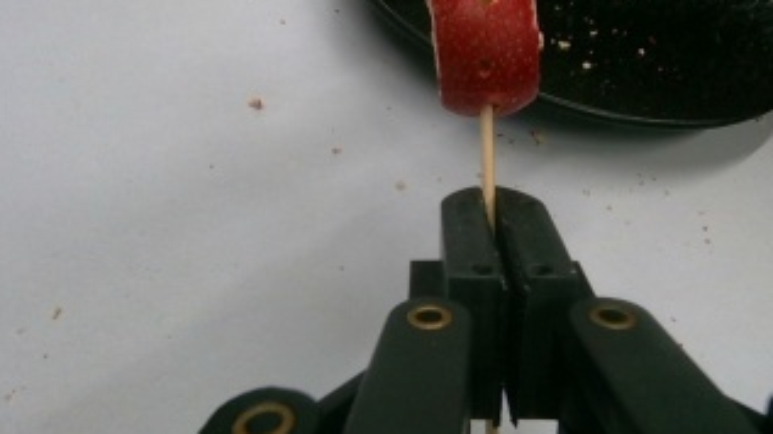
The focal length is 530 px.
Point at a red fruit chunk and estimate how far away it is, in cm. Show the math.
Position in the image: (486, 37)
Opposite edges: (435, 44), (537, 30)
Span in the image = √((537 - 435)² + (44 - 30)²) = 103 px
Physical span ≈ 1.7 cm
Distance = focal length · physical span / span in the image = 530 · 1.7 / 103 = 8.7 cm
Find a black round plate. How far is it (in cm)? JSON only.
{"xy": [674, 52], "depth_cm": 22.4}
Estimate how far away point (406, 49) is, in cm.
20.8
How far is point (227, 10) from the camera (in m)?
0.203
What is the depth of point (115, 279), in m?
0.130
